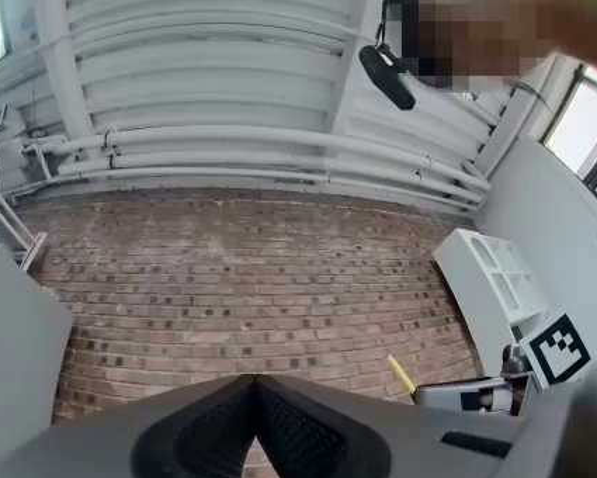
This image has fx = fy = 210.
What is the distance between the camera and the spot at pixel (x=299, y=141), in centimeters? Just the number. 135.2
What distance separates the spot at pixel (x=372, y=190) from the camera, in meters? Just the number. 1.867
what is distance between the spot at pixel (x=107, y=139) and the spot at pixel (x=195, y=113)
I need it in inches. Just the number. 26.6
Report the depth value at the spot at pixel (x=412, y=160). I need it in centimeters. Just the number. 162.1
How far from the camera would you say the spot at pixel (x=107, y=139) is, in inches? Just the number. 38.6
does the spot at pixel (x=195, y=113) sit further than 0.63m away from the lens Yes
